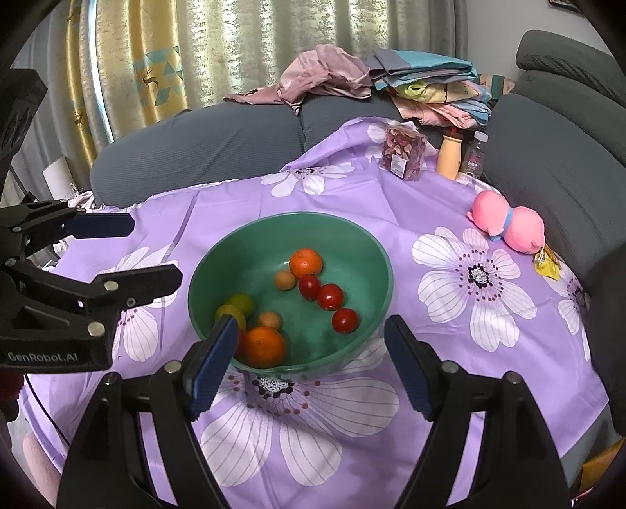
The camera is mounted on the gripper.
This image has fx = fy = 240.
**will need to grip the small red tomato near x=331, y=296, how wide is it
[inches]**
1.2 in

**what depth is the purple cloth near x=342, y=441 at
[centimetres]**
16.5 cm

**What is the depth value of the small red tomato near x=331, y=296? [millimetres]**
264 mm

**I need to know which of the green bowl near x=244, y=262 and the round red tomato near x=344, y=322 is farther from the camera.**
the green bowl

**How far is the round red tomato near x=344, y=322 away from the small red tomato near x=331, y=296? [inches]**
1.4 in

